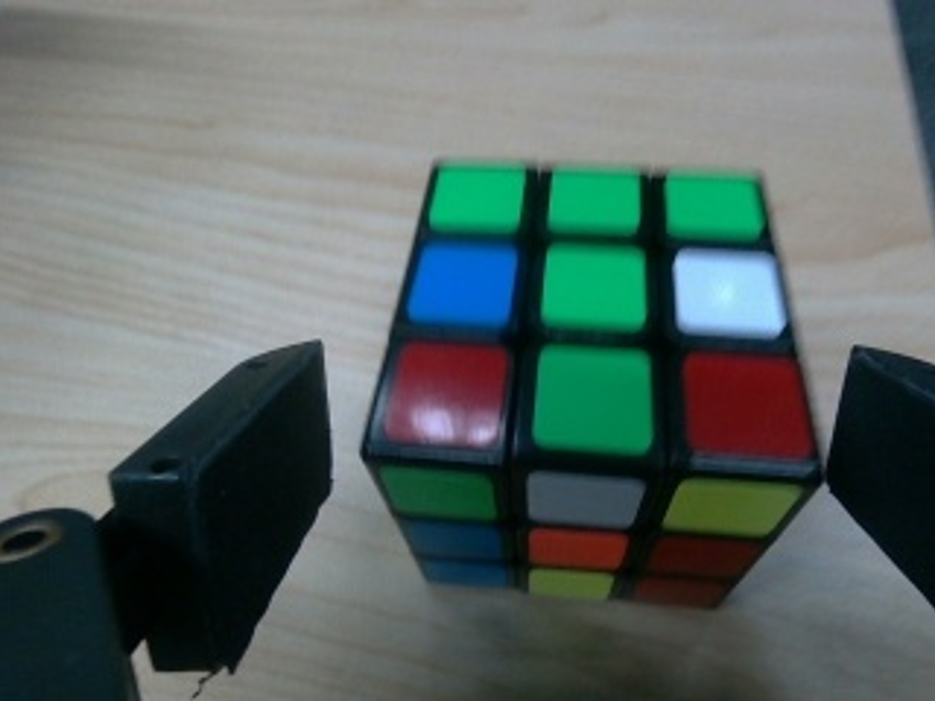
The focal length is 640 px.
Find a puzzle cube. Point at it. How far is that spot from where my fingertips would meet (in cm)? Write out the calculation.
Where the fingertips would meet: pixel (566, 387), depth ≈ 11.2 cm
Puzzle cube: pixel (594, 381), depth ≈ 8.2 cm
Forward = object depth − fingertip depth = 8.2 − 11.2 = -3.0 cm
Right of the fingertips ≈ 0.1 cm
Down from the fingertips ≈ -0.3 cm
Straight-line distance = √(forward² + right² + down²) = √((-3.0)² + 0.1² + (-0.3)²) = 3.0 cm
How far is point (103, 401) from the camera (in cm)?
14.9
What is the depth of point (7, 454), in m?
0.142
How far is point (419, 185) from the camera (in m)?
0.191
